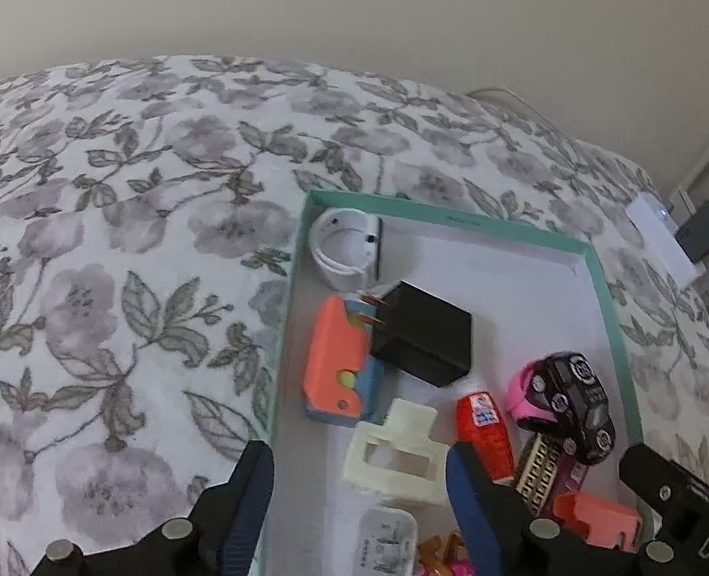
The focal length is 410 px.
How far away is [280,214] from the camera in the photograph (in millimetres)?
302

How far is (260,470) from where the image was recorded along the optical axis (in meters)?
0.095

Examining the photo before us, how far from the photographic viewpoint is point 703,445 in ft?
0.799

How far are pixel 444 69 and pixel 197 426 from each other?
0.498 metres

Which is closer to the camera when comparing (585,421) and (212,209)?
(585,421)

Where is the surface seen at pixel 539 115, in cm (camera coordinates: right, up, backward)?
(25.1, 24.7, -49.4)

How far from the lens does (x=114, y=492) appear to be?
0.568 ft

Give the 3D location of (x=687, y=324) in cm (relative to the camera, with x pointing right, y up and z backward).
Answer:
(34.6, -2.4, -32.3)

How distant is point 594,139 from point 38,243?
2.219 feet

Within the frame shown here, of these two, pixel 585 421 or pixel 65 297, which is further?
pixel 65 297

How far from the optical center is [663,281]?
35.1 cm

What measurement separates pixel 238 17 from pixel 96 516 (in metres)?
0.549

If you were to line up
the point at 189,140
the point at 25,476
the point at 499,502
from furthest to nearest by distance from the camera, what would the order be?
the point at 189,140 > the point at 25,476 > the point at 499,502

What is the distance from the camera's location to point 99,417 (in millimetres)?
195

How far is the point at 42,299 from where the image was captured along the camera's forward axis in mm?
231

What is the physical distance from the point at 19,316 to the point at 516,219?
409 millimetres

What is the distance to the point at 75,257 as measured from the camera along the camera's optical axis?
254 mm
